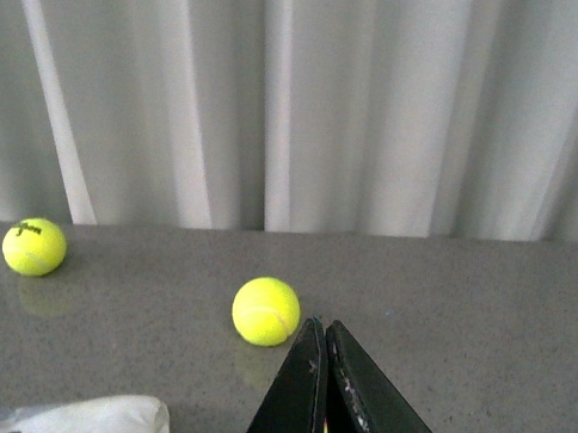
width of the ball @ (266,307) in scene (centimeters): 6.6
